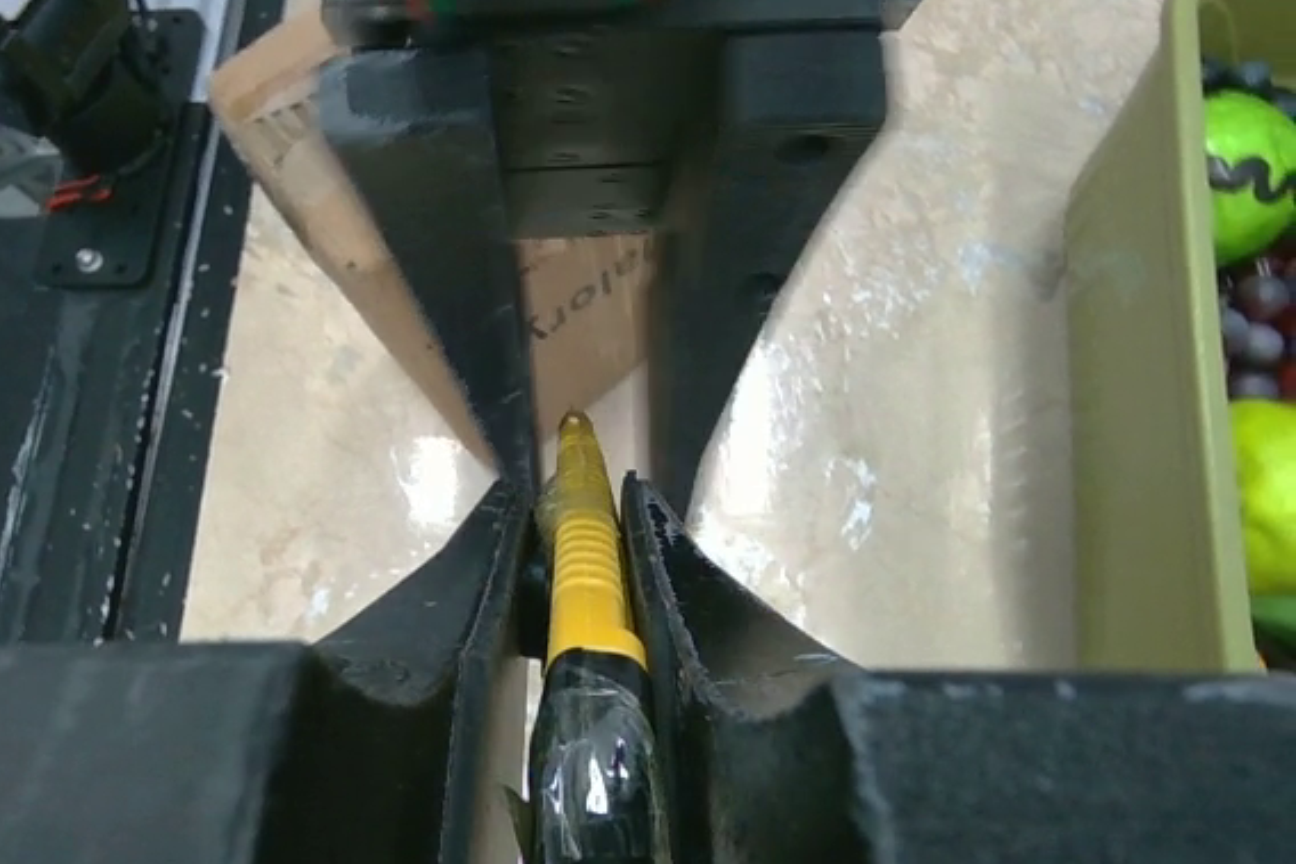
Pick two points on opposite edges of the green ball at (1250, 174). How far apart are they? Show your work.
Physical size ≈ 7.0 cm
Opposite edges: (1250, 96), (1250, 256)
Size in pixels = 256 − 96 = 160 px
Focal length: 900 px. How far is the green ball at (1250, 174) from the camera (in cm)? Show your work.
Depth = focal length × physical size ÷ size in pixels = 900 × 7.0 ÷ 160 = 39.4 cm
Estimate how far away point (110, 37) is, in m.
0.471
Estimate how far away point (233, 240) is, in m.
0.537
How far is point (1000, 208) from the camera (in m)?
0.497
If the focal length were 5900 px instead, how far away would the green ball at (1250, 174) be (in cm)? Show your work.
Depth = focal length × physical size ÷ size in pixels = 5900 × 7.0 ÷ 160 = 258.1 cm
